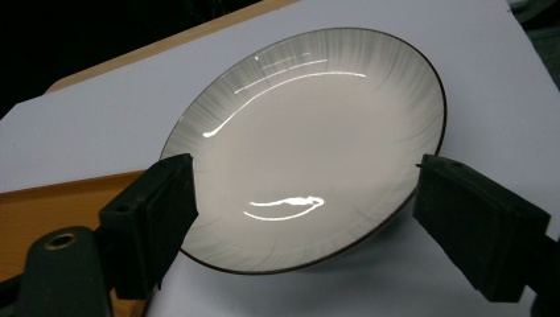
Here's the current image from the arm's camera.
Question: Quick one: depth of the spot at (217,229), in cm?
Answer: 17.2 cm

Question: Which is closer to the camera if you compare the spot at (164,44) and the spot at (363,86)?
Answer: the spot at (363,86)

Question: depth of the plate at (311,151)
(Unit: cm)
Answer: 18.9 cm

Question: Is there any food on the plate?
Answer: No, there is none.

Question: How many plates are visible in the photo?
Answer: There is one plate visible in the photo.

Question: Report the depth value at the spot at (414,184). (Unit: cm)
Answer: 13.4 cm

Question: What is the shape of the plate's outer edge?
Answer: Round, appearing oval from this angle

